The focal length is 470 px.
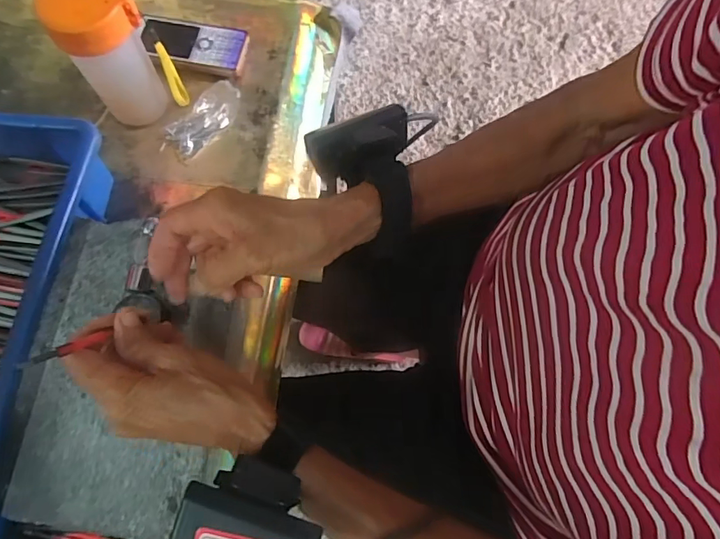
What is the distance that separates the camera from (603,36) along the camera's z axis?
1227 millimetres

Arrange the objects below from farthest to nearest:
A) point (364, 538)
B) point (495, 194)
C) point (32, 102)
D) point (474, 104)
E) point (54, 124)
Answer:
point (474, 104)
point (32, 102)
point (54, 124)
point (495, 194)
point (364, 538)

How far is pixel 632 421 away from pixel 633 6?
55.13 inches

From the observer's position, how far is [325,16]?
0.544 m

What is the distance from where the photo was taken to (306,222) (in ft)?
0.889

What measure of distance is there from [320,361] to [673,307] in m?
0.789

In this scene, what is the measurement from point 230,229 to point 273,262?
3.5 cm

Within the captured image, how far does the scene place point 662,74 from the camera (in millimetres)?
259

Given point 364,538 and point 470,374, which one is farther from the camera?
point 470,374

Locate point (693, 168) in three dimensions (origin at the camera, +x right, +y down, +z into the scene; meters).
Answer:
(0.141, -0.043, 0.210)

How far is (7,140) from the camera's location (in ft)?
1.332

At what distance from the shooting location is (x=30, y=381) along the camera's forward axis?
328 millimetres

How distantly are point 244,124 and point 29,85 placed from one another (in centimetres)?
24.3

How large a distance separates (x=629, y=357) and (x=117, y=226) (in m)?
0.370

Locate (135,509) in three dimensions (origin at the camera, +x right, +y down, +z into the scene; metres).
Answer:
(-0.154, 0.164, 0.305)

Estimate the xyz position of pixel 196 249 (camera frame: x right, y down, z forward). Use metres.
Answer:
(-0.111, -0.013, 0.307)

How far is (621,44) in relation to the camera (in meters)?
1.217

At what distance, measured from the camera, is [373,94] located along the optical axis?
1.168m

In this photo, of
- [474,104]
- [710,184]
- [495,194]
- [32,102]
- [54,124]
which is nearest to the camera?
[710,184]

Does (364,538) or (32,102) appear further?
(32,102)

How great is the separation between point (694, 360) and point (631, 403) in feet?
0.111

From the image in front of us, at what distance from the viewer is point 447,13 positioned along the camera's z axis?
4.143ft

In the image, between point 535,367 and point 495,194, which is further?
point 495,194
